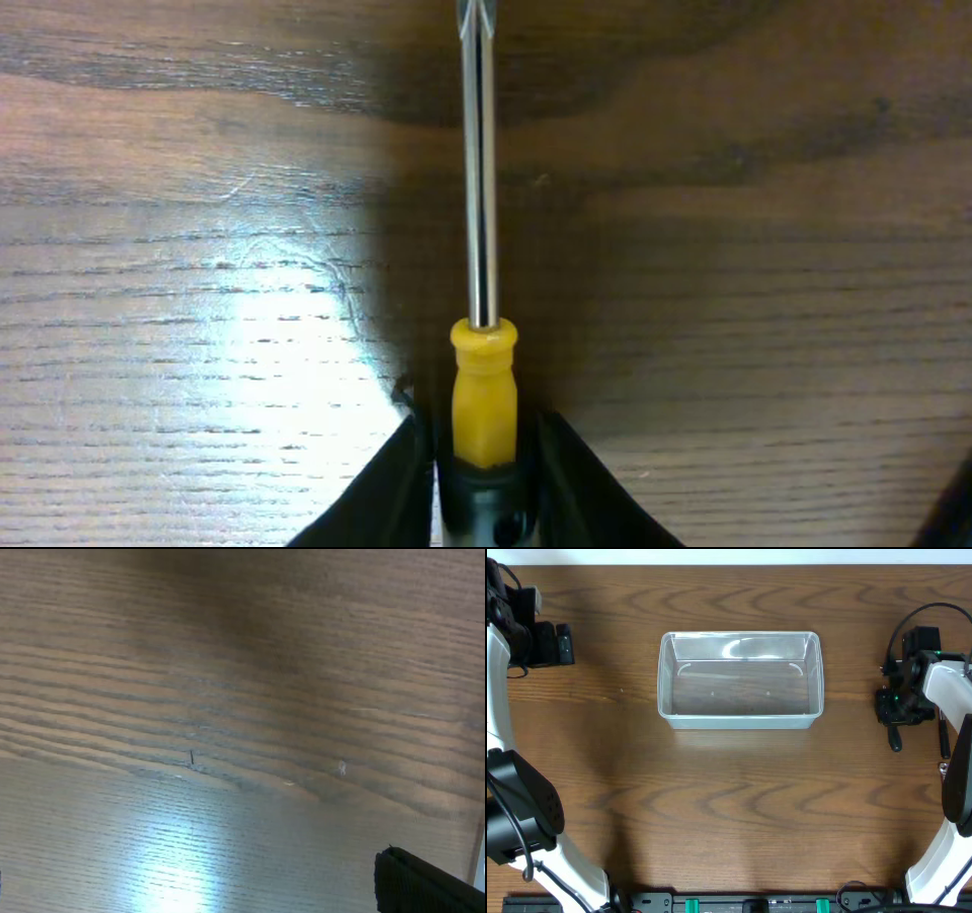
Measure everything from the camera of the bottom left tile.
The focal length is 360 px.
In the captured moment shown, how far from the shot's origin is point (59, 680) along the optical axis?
24.5 centimetres

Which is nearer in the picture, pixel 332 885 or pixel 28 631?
pixel 28 631

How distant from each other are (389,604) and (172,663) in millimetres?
156

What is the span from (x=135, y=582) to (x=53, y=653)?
0.08 m

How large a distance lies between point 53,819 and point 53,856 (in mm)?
29

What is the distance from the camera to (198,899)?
10.61 inches

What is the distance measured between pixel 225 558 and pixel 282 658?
0.08m

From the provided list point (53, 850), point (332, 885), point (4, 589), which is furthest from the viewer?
point (332, 885)

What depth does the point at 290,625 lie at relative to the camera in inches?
10.14

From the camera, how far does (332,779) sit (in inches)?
10.65

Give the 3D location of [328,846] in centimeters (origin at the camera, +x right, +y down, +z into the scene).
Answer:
(6.3, 8.6, 27.5)

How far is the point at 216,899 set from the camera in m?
0.27

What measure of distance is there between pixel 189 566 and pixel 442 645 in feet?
0.60

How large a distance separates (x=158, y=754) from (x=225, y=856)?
0.09 metres

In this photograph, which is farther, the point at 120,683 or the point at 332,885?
the point at 332,885

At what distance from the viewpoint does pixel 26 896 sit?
25.7cm

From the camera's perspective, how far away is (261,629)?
256 millimetres

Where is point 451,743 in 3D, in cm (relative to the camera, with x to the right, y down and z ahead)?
(14.9, 0.9, 27.7)

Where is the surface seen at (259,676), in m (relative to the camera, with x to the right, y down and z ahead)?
(0.011, -0.038, 0.259)

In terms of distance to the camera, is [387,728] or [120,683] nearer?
[120,683]

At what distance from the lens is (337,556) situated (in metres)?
0.26

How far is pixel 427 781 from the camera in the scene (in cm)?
27.8

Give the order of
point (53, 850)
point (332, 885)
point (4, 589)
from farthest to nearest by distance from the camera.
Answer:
point (332, 885) → point (53, 850) → point (4, 589)
